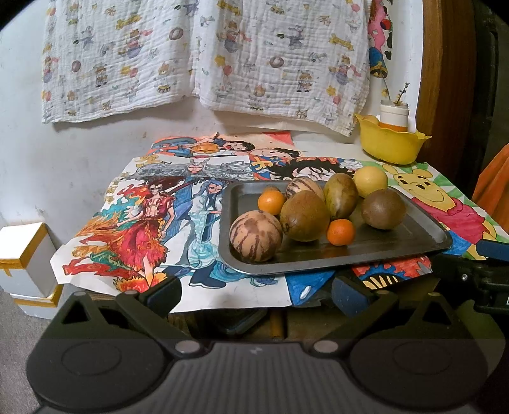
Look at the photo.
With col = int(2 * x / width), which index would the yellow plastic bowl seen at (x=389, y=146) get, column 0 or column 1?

column 1

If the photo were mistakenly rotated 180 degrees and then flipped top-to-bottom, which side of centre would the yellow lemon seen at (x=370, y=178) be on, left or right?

left

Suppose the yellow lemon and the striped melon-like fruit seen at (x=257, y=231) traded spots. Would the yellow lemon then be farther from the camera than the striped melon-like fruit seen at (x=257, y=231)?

no

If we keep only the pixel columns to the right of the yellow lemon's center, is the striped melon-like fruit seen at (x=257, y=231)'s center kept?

no

